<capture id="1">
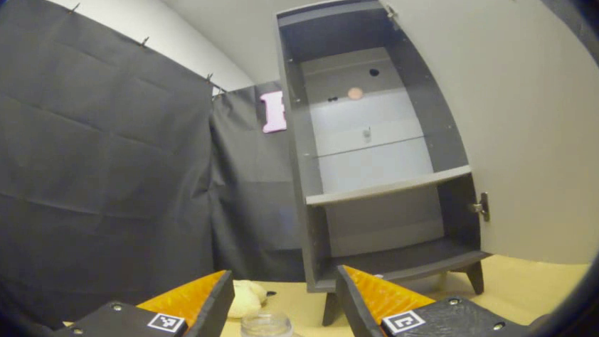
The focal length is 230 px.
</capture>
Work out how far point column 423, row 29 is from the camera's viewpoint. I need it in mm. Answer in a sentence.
The camera depth at point column 423, row 29 is 217 mm.
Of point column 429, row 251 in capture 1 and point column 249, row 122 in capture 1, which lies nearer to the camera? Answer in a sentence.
Of the two, point column 429, row 251 in capture 1 and point column 249, row 122 in capture 1, the one nearest the camera is point column 429, row 251 in capture 1.
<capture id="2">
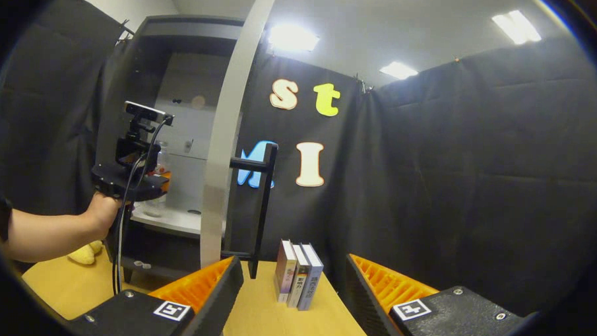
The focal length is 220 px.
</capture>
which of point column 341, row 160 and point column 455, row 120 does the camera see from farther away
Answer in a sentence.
Looking at point column 341, row 160 and point column 455, row 120, the one further back is point column 341, row 160.
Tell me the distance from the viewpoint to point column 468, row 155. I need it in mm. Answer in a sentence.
The photo places point column 468, row 155 at a depth of 632 mm.
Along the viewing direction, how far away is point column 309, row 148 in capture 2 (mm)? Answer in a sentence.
From where the picture was taken, point column 309, row 148 in capture 2 is about 1223 mm away.
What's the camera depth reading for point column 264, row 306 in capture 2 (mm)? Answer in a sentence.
Along the camera's viewing axis, point column 264, row 306 in capture 2 is 545 mm out.
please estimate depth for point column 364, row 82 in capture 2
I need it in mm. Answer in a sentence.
Point column 364, row 82 in capture 2 has a depth from the camera of 1408 mm.
